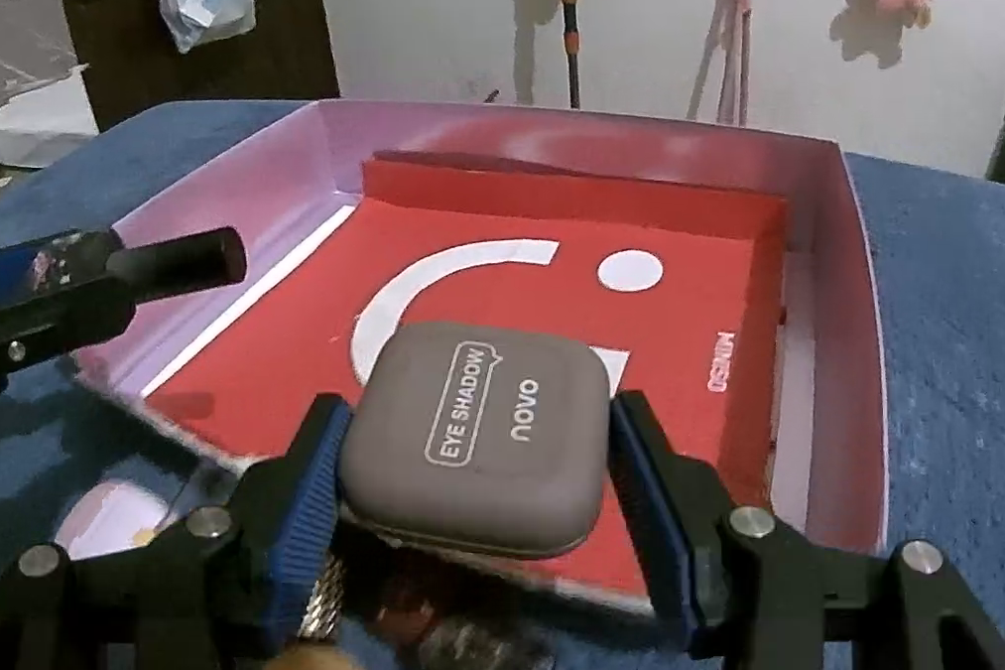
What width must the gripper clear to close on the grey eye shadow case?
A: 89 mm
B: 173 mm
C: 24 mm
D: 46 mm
D
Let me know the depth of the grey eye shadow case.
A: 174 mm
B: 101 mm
B
